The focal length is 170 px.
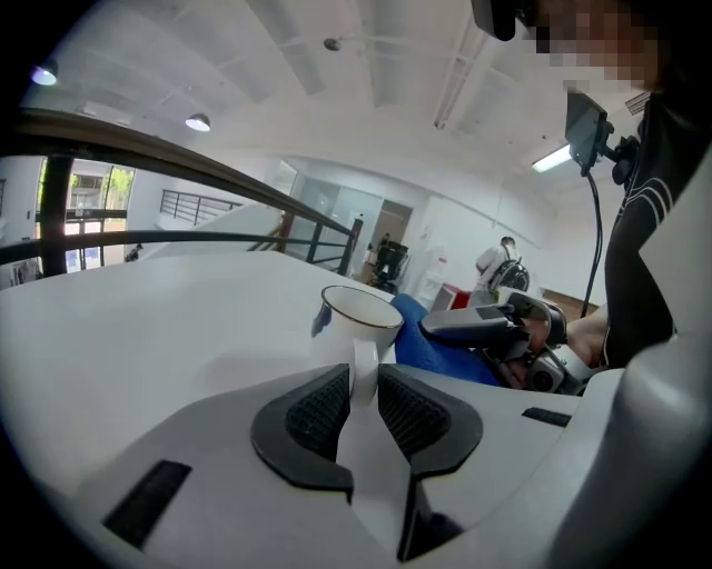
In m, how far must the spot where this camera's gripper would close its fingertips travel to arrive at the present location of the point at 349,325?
0.031

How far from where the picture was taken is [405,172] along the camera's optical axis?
8.370 feet

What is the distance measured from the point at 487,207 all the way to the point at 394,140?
2050mm

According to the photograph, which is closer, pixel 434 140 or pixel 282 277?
pixel 282 277

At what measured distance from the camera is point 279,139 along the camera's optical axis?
260.2 cm

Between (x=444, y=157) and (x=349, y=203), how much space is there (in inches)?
108.36

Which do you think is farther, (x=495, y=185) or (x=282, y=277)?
(x=495, y=185)

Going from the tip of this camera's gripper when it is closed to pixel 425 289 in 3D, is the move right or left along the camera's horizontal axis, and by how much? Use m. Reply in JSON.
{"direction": "right", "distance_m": 1.055}

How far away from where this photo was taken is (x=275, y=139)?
2.604 meters

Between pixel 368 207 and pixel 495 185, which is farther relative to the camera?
pixel 368 207

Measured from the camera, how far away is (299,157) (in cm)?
271.6

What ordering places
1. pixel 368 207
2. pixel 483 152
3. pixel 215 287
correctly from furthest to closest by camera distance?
1. pixel 368 207
2. pixel 483 152
3. pixel 215 287

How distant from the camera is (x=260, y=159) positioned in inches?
114.11

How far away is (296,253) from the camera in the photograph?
13.332 ft

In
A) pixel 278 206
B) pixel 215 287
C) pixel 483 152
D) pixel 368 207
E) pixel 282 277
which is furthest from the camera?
pixel 368 207

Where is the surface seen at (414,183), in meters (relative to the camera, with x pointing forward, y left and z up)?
(2.580, -0.921, 1.716)

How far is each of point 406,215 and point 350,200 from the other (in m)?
1.636

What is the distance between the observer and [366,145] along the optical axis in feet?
8.191

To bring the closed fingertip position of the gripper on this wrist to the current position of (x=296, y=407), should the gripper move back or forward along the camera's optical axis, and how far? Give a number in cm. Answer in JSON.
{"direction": "back", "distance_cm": 4.9}

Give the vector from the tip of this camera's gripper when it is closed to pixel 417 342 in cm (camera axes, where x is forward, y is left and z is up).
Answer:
(1.8, -3.8, 0.5)

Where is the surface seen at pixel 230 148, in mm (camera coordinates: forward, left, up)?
(2718, 3047, 3182)

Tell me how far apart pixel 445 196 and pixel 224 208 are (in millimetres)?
4808

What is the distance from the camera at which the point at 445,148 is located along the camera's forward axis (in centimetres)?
232.9

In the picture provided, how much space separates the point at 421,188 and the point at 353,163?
1274mm

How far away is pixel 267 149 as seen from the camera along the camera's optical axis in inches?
105.83

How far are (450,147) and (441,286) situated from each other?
8.254ft

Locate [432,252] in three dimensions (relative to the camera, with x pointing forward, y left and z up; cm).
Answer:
(262.1, -117.2, 50.4)
